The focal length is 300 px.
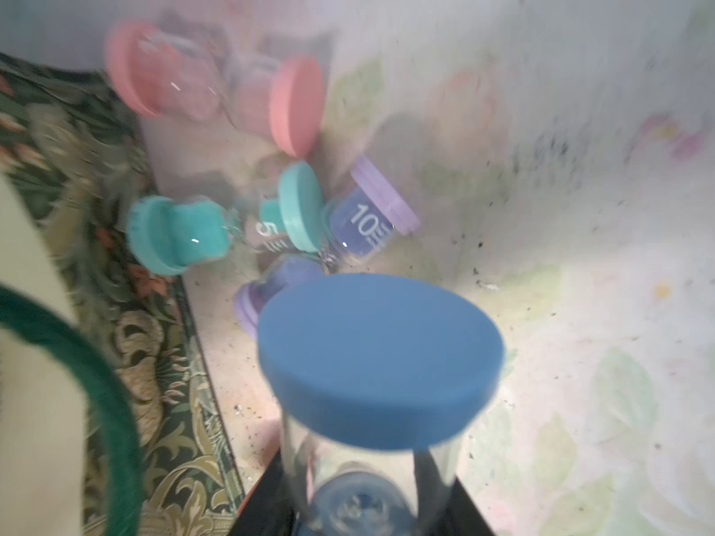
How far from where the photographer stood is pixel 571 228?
0.159 meters

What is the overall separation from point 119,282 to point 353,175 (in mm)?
154

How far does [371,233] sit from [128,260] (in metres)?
0.156

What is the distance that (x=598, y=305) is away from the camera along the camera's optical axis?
6.34 inches

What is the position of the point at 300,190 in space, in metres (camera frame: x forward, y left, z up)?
(0.144, 0.027, 0.035)

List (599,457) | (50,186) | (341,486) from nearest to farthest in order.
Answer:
(341,486) < (50,186) < (599,457)

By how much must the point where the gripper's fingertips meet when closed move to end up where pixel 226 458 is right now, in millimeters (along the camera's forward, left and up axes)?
(114, 91, -74)

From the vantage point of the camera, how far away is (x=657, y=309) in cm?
15.7

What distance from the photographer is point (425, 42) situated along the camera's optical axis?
16.1 centimetres

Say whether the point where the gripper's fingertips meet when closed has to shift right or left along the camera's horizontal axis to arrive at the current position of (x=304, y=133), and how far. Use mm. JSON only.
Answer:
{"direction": "left", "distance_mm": 26}

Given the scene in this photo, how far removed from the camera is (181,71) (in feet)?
0.527

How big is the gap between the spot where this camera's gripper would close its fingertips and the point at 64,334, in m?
0.110

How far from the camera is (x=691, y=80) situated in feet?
0.472

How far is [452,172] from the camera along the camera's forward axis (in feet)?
0.542

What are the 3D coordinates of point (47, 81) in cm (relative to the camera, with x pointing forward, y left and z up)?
(16.4, 17.4, 9.8)

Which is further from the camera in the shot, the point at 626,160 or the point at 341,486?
the point at 626,160

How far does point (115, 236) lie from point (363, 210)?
0.156 metres

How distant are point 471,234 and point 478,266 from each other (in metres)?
0.017

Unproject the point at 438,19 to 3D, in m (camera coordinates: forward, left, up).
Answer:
(0.158, -0.041, 0.119)

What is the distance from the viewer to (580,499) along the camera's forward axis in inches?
6.83

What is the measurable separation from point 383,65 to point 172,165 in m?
0.143

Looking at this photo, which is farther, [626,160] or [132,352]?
[132,352]

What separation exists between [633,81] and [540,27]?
0.163 ft

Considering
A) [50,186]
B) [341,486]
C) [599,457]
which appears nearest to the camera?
[341,486]

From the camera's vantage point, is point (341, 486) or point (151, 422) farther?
point (151, 422)

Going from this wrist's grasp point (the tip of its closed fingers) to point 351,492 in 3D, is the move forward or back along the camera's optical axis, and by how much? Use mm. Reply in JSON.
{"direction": "back", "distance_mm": 34}

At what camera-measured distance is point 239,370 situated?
202mm
